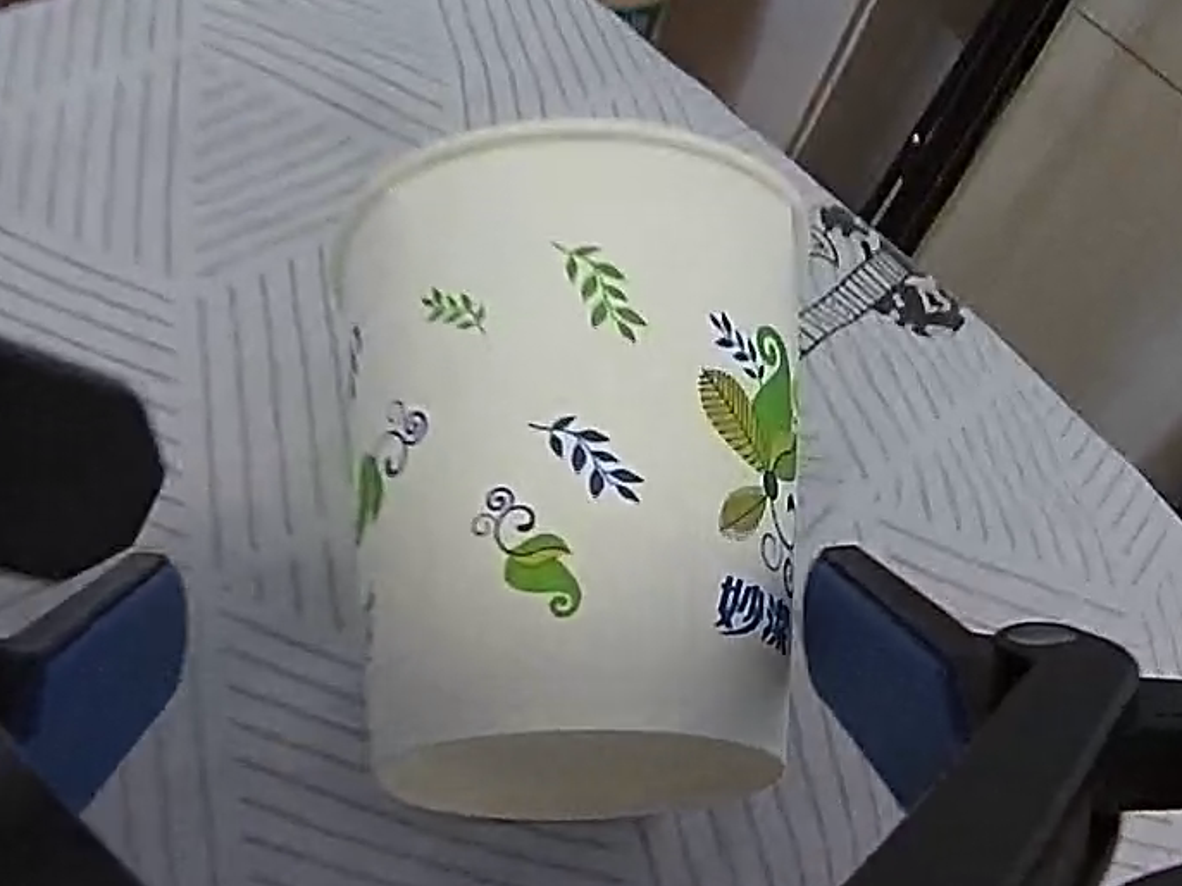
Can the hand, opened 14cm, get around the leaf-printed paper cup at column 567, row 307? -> Yes
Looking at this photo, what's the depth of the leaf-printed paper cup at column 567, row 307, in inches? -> Depth: 6.1in.
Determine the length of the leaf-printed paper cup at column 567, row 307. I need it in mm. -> Somewhere around 84mm.
